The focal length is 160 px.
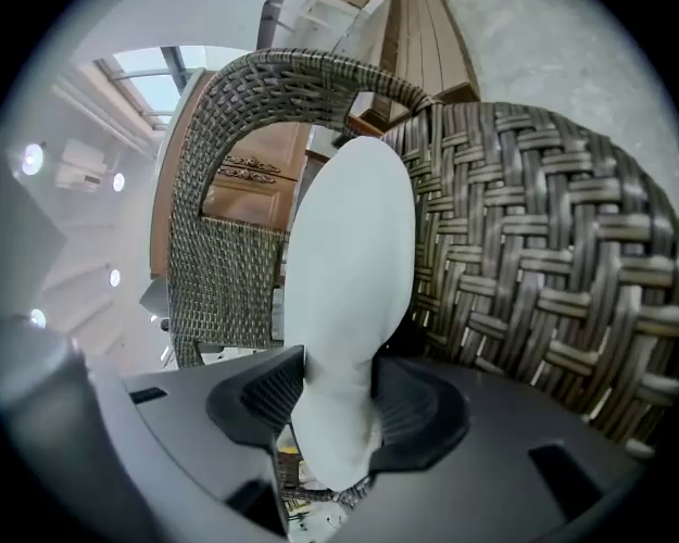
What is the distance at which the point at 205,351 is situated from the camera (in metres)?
0.280

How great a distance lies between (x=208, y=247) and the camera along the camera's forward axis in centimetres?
27.8

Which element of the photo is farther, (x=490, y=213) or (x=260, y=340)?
(x=260, y=340)

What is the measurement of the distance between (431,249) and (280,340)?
35.4 cm

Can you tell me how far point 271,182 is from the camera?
372 millimetres

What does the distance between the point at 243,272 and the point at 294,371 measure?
0.927 feet

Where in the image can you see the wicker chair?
(539, 247)

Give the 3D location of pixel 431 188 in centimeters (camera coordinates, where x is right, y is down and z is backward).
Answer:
(4.9, -4.4, -7.4)

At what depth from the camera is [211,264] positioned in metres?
0.288

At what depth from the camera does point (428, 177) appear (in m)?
0.075

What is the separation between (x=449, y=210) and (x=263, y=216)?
0.414 m

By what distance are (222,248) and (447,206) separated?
357 millimetres

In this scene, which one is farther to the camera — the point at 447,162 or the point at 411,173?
the point at 411,173

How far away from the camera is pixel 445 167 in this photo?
65mm

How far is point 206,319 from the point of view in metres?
0.291

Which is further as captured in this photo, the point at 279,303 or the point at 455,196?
the point at 279,303

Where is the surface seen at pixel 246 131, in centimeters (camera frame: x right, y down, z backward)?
(-11.6, -17.3, -15.0)

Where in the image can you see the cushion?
(353, 267)

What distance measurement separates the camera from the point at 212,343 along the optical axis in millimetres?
288
